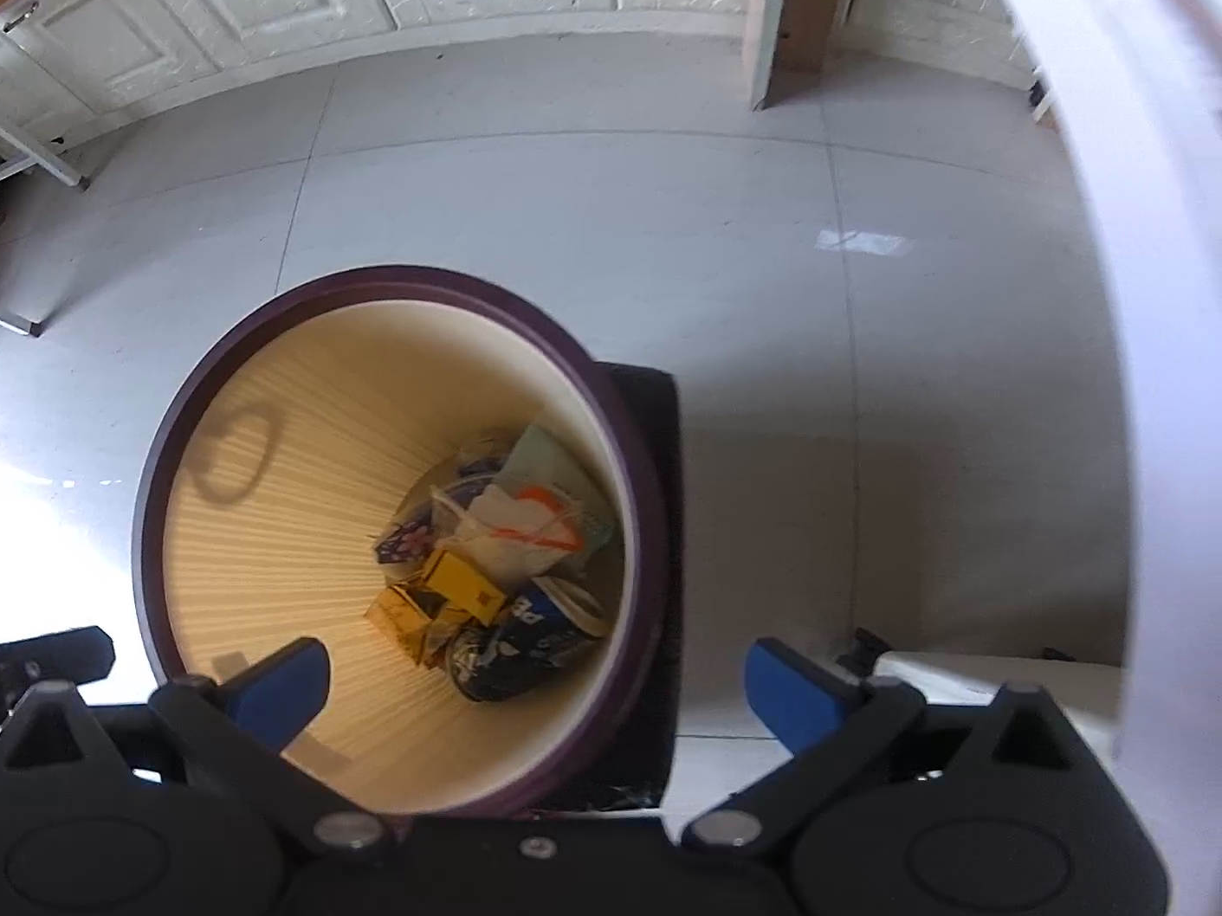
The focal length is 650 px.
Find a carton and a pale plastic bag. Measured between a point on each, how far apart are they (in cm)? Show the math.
Carton: at (443, 591), depth ≈ 40.9 cm
Pale plastic bag: at (521, 531), depth ≈ 41.5 cm
Offset across the image ≈ 6.4 cm
Depth offset = 41.5 − 40.9 = 0.6 cm
Total distance = √(offset across the image² + depth offset²) = √(6.4² + 0.6²) = 6.4 cm
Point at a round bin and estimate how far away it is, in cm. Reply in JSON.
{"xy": [184, 422], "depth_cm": 27.6}
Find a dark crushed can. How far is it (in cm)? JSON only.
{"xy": [521, 648], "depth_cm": 40.2}
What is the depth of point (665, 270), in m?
0.759
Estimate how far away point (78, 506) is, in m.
0.870
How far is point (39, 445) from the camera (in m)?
0.905
